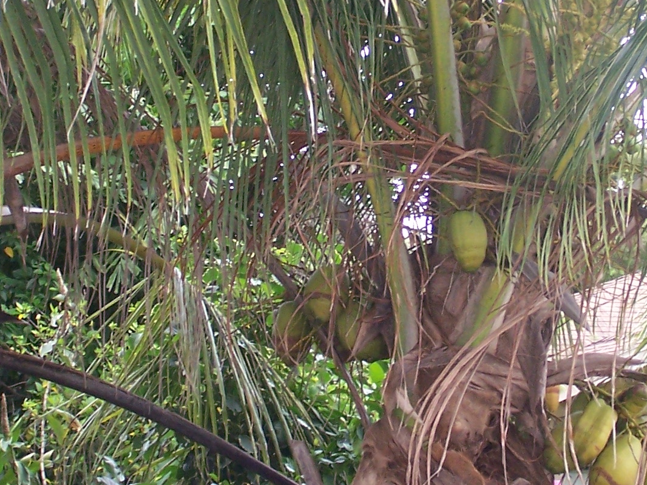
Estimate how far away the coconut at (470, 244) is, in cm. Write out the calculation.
Edge pixels: (457, 210), (473, 272)
Physical size ≈ 23.6 cm
Apparent size = √((473 − 457)² + (272 − 210)²) = 64 px
Focal length ≈ 3020 px
Distance = focal length × physical size / apparent size = 3020 × 23.6 / 64 = 1113.6 cm
